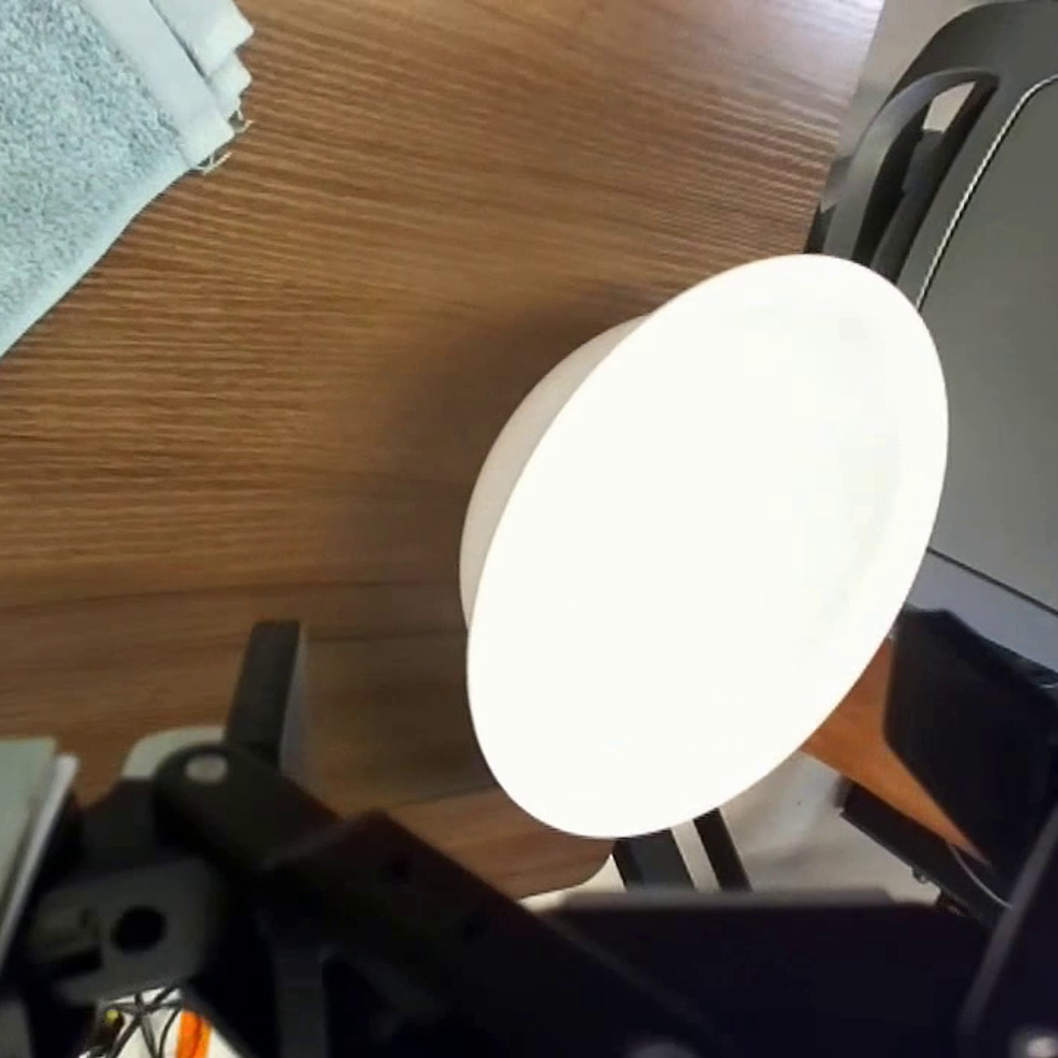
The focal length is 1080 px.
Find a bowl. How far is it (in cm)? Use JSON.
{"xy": [711, 551], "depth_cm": 41.7}
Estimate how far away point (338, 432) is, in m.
0.344
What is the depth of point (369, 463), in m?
0.355
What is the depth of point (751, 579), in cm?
41.8
